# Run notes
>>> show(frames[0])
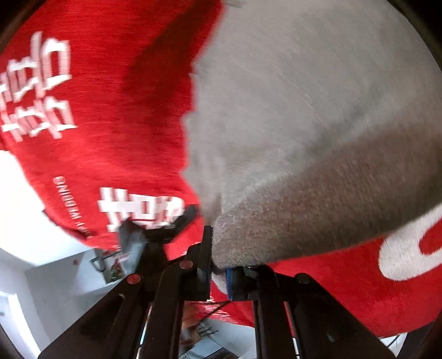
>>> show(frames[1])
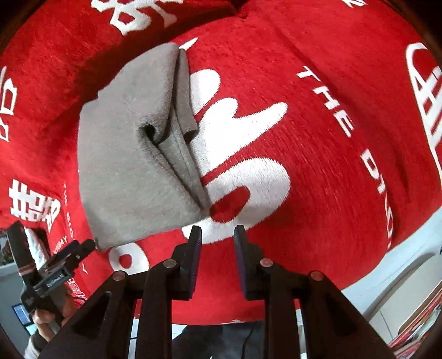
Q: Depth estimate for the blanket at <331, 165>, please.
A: 13.5 centimetres
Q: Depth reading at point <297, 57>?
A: 13.9 centimetres
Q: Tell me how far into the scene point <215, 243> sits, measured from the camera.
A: 16.9 centimetres
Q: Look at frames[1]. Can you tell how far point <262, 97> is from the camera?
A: 15.1 centimetres
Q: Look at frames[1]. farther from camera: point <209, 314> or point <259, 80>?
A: Point <209, 314>
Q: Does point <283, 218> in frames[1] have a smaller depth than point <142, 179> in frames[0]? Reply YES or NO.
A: YES
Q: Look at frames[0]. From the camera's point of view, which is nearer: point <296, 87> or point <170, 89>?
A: Point <296, 87>
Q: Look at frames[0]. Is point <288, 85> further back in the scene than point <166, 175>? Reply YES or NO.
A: NO
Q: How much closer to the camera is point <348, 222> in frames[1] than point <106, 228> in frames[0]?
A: 43.4 centimetres
